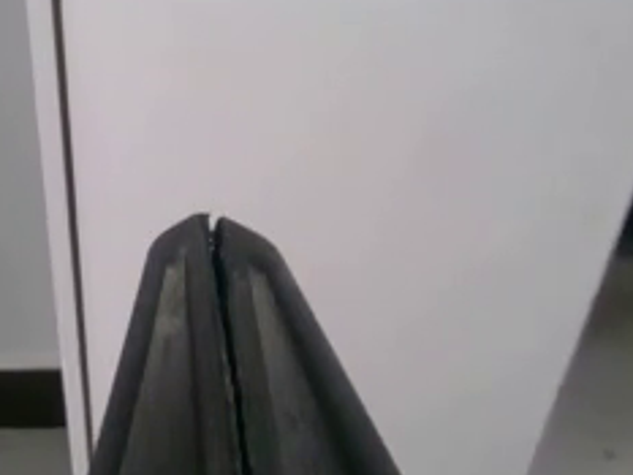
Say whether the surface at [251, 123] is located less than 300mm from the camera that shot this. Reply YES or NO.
NO

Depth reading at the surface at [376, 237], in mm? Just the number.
423

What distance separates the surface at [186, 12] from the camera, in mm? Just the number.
349

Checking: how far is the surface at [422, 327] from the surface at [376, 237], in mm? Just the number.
61

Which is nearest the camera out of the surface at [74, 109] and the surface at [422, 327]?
surface at [74, 109]

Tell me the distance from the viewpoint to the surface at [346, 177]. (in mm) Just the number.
402

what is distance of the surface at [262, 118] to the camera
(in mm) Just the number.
380

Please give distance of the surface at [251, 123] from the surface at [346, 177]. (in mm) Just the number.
49

